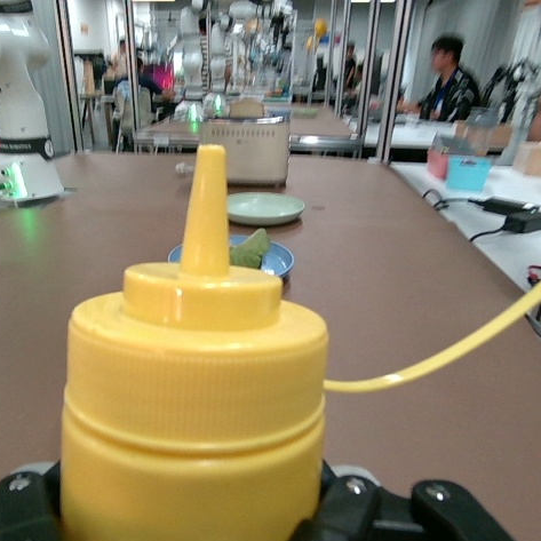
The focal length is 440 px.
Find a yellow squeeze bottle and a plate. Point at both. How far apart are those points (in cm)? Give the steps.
Yellow squeeze bottle: at (192, 416), depth: about 7.3 cm
Plate: at (248, 205), depth: about 101.5 cm
Gap in the image plane: about 19.1 cm
Depth gap = 101.5 - 7.3 = 94.2 cm
Total distance = sqrt(gap in the image plane^2 + depth gap^2) = sqrt(19.1^2 + 94.2^2) = 96.1 cm
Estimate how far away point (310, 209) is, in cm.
102.5
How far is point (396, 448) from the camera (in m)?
0.37
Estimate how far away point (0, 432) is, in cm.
38.7
